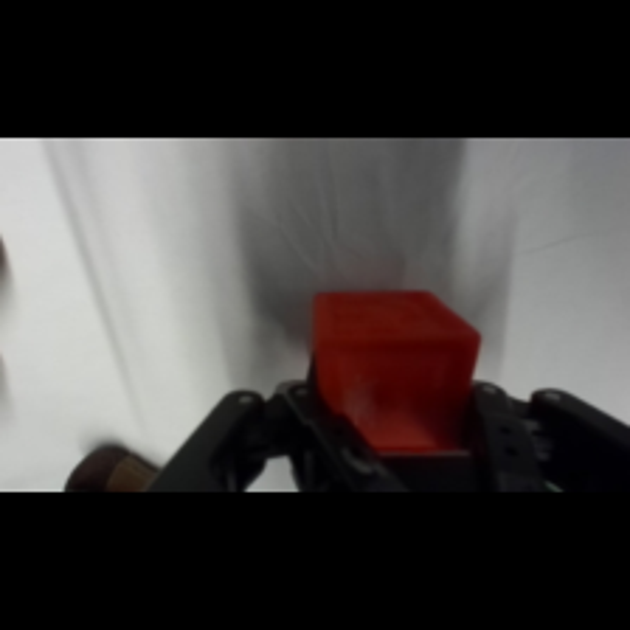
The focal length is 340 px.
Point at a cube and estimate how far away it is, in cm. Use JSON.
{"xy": [389, 369], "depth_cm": 12.2}
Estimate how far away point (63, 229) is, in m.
0.158
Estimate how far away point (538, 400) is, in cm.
11.9
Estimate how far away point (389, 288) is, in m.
0.164
